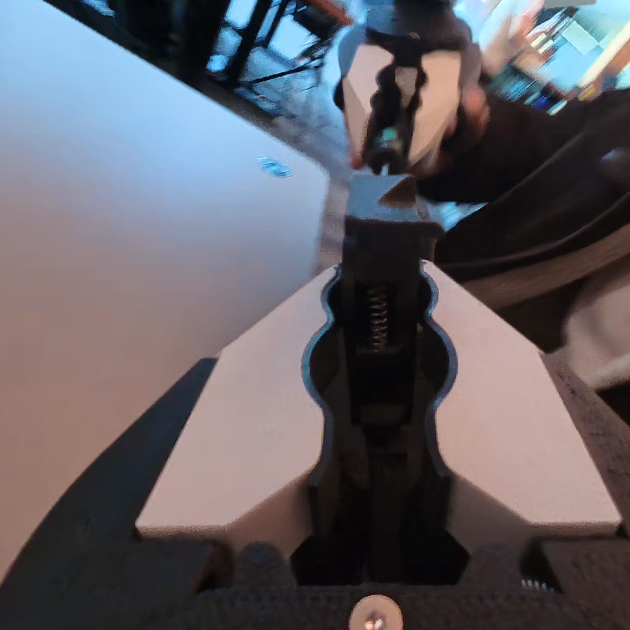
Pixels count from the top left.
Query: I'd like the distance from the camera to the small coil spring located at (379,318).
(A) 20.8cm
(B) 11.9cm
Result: B
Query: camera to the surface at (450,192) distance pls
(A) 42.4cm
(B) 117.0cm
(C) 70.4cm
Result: A
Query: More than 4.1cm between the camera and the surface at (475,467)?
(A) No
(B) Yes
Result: B
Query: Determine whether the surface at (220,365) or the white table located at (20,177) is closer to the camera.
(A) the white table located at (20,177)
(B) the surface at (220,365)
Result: B
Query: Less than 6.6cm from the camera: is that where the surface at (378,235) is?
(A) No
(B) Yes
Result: A
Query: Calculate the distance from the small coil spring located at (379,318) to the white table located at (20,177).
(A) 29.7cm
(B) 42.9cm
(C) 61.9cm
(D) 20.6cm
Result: A
